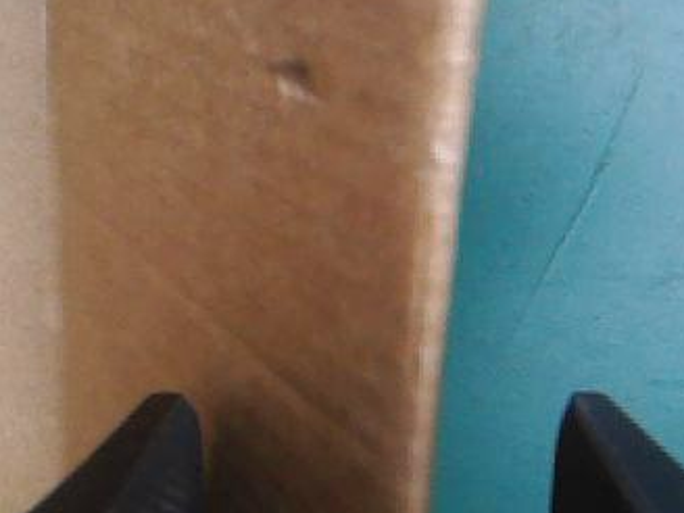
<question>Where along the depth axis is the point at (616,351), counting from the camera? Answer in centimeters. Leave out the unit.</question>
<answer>19.9</answer>
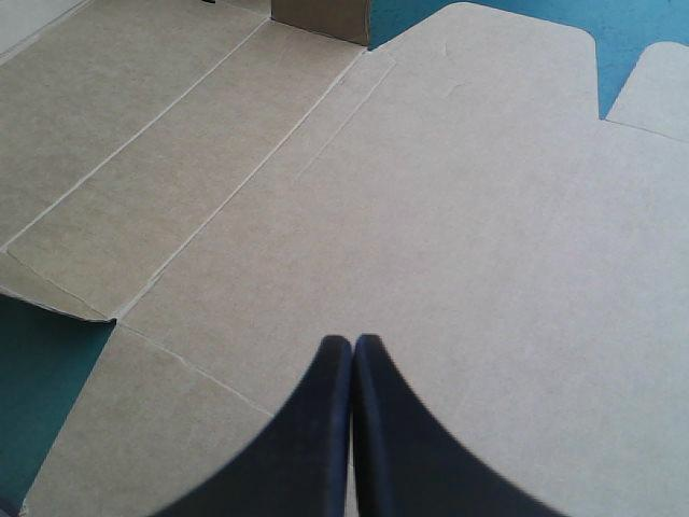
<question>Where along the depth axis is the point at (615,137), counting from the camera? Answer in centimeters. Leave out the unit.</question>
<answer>36.1</answer>
